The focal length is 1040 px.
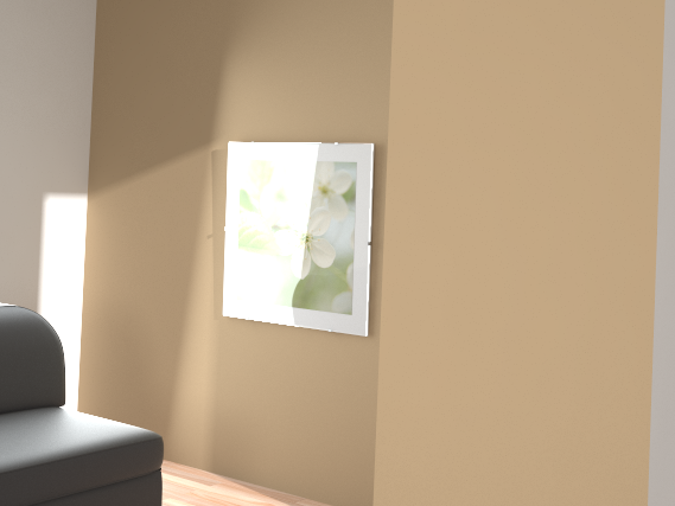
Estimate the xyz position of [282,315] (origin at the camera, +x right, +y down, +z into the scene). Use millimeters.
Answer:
(-246, 278, 4708)

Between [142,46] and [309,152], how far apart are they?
1.24 meters

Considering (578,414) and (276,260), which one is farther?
(276,260)

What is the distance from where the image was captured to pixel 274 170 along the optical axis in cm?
470

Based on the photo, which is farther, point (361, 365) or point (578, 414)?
point (361, 365)

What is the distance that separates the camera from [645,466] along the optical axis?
2.76 ft

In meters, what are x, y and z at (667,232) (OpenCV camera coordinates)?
(0.26, -0.02, 0.85)

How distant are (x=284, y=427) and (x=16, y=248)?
64.0 inches

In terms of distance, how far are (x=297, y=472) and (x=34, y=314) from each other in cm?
137

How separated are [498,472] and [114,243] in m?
4.65

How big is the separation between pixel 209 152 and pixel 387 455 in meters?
4.11

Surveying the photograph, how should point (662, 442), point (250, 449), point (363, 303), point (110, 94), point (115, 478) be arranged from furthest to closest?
point (110, 94), point (250, 449), point (363, 303), point (115, 478), point (662, 442)

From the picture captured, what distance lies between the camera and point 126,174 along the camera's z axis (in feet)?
17.4

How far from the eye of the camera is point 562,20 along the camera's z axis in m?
0.87

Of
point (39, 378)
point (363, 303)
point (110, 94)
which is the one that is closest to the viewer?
point (39, 378)

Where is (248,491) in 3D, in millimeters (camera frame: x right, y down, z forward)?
(-399, 1057, 4746)

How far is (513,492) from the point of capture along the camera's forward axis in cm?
91

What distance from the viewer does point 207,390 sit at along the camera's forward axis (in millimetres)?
5018

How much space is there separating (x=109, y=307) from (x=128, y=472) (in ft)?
6.22

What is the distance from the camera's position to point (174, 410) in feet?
16.9

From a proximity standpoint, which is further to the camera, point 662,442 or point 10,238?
point 10,238

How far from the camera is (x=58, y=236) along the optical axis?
5.36 metres

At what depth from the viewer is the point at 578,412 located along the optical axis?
0.87 m
